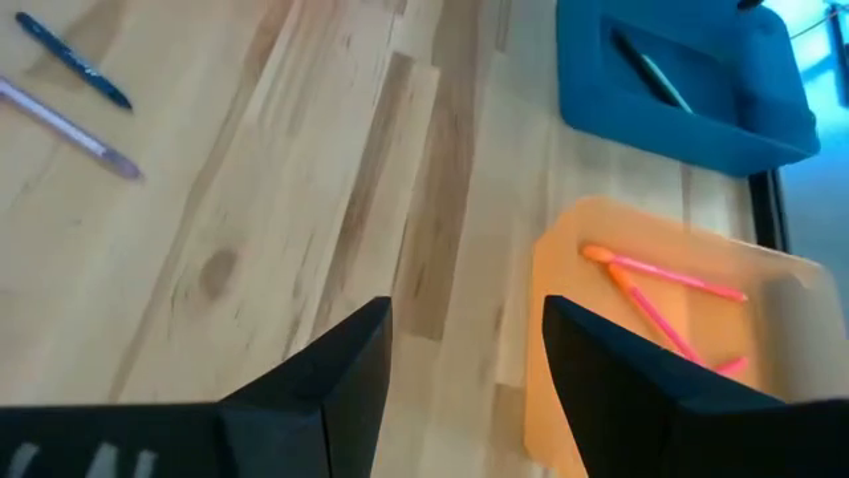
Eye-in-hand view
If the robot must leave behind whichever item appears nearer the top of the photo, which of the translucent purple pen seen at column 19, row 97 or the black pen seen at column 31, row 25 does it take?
the translucent purple pen

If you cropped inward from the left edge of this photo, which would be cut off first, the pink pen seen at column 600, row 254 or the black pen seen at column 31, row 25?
the black pen

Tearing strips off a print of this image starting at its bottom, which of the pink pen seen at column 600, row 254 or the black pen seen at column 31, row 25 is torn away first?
the pink pen

